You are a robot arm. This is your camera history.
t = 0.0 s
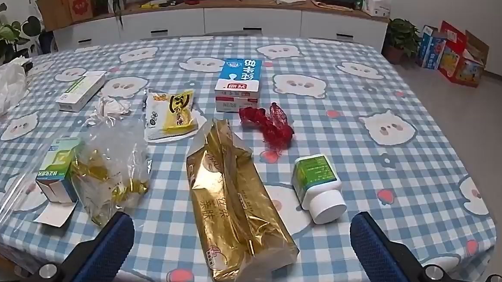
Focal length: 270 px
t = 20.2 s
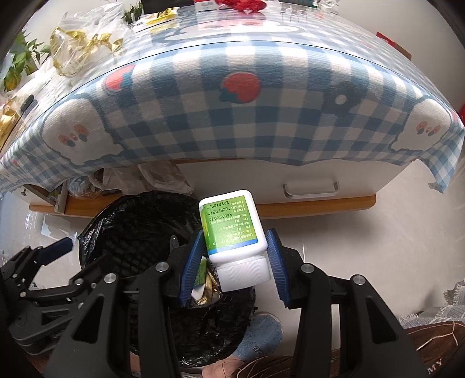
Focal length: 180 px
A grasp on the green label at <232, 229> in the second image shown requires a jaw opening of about 3cm.
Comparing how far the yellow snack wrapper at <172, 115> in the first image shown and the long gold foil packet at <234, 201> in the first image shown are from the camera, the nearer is the long gold foil packet.
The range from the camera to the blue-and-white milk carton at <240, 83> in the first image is 40cm.
